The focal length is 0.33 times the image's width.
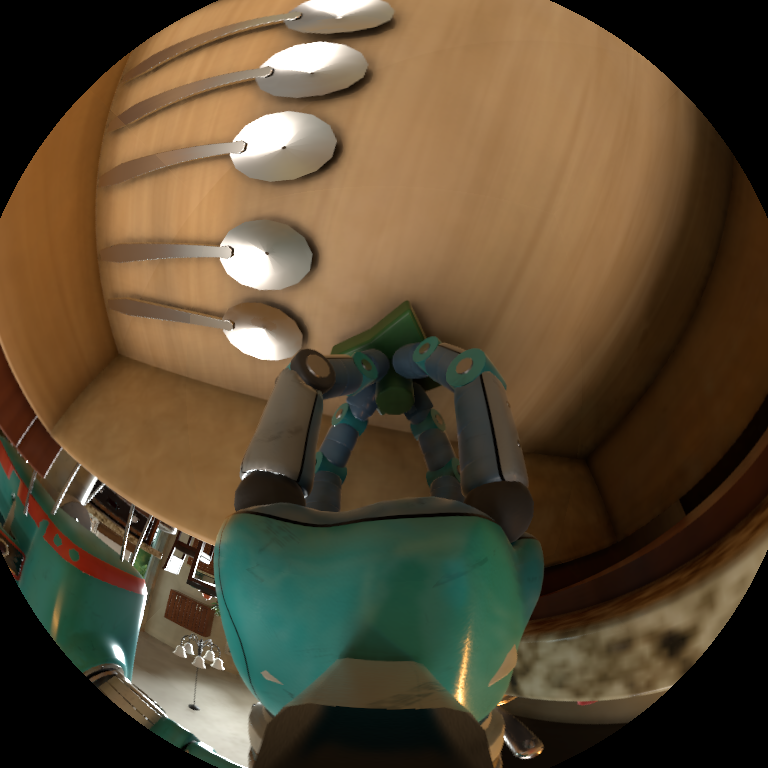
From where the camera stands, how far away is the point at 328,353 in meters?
0.149

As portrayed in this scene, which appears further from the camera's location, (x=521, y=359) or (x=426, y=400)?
(x=521, y=359)

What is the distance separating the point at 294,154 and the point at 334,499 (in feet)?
0.512

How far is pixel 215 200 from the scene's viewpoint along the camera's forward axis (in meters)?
0.088

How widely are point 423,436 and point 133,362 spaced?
259 mm

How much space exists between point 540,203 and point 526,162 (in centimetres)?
2.3

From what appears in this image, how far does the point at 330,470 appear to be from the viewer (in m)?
0.107

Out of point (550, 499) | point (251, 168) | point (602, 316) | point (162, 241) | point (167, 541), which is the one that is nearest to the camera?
point (251, 168)

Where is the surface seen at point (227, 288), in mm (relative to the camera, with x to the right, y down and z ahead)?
(-92, -56, 122)

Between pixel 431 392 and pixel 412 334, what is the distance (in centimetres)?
5.8

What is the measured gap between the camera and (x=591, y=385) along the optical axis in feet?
0.513

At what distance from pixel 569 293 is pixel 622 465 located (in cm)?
20.2

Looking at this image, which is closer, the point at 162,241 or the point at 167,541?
the point at 162,241

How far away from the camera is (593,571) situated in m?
0.126

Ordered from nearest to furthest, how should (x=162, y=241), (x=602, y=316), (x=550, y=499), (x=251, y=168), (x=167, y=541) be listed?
1. (x=251, y=168)
2. (x=162, y=241)
3. (x=602, y=316)
4. (x=550, y=499)
5. (x=167, y=541)

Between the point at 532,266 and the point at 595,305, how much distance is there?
2.30 inches

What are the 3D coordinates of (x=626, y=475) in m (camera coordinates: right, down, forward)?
(0.247, 0.093, 0.159)

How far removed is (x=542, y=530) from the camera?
0.473ft

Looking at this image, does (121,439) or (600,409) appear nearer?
(121,439)

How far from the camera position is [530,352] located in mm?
142

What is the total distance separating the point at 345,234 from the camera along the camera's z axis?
0.106 m

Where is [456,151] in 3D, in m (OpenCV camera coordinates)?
(0.033, -0.106, 0.077)

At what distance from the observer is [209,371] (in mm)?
161
